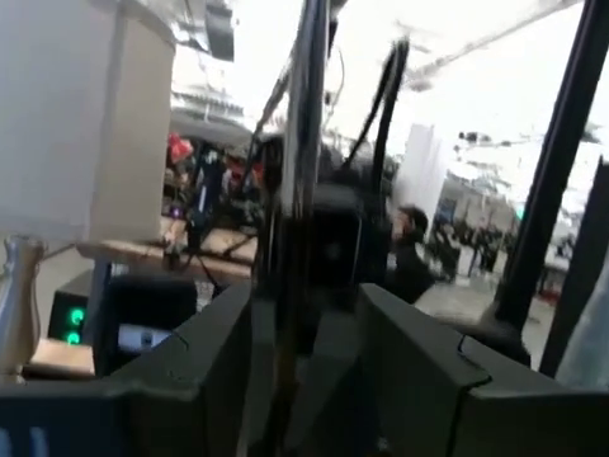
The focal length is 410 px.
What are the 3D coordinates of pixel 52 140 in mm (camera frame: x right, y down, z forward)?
(-196, -69, 306)

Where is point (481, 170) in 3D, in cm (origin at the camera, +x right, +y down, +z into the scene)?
(208.2, -68.1, 500.8)

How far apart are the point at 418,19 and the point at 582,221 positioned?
259.3 centimetres

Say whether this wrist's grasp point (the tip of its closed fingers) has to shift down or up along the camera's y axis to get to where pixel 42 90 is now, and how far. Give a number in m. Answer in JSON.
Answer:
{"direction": "up", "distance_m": 0.127}

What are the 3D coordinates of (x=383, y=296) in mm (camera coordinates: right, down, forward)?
(18, 16, 97)

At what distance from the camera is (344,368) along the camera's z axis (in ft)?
0.483

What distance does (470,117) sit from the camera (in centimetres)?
490.0

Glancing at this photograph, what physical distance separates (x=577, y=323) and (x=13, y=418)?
2714 mm

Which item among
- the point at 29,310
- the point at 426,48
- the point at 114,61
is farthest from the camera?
the point at 426,48

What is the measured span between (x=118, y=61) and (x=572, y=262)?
2718mm

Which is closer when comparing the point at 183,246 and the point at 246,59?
the point at 183,246

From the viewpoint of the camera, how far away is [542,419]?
0.153ft

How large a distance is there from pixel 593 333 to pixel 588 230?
0.570 metres

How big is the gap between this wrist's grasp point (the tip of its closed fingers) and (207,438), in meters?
0.056

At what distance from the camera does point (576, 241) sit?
244.3cm

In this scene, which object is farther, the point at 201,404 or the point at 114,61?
the point at 114,61

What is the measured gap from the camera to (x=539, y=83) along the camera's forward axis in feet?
14.293

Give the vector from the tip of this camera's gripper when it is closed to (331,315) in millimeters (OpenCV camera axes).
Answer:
(9, 17, 65)

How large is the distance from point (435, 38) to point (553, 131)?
4115 mm

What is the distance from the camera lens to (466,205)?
16.557ft

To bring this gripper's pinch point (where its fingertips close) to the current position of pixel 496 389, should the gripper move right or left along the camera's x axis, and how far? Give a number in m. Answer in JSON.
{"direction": "right", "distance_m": 0.025}

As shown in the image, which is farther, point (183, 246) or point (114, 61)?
point (183, 246)

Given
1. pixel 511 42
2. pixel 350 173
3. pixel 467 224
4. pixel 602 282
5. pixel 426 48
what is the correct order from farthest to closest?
1. pixel 467 224
2. pixel 426 48
3. pixel 511 42
4. pixel 602 282
5. pixel 350 173

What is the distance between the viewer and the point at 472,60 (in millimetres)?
4281

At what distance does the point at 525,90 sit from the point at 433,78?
0.950 m

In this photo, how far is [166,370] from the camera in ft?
0.192

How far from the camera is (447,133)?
5.007 m
